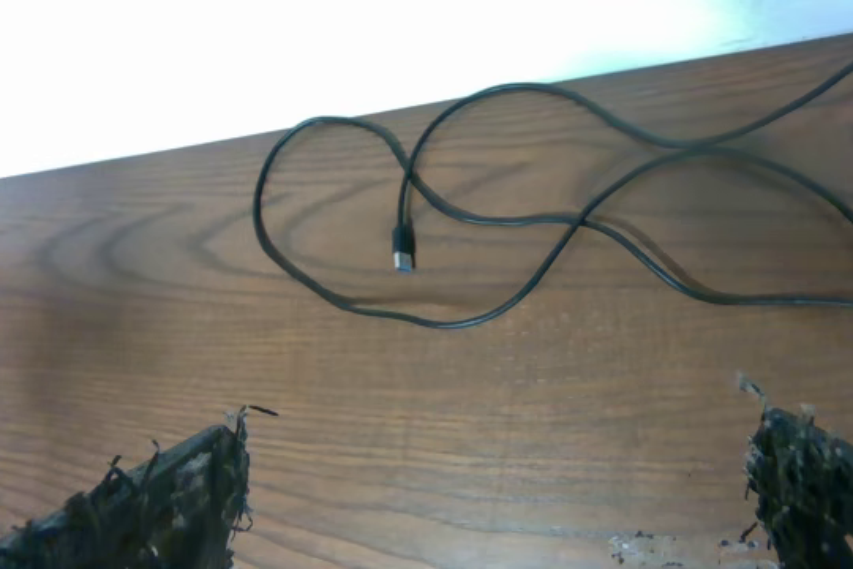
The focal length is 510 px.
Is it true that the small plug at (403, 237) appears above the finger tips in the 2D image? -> Yes.
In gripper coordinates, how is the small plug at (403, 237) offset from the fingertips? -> You'd move 0.058 metres to the left, 0.053 metres down and 0.277 metres forward.
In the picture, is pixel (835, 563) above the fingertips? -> No.
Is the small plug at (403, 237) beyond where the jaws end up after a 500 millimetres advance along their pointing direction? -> No.
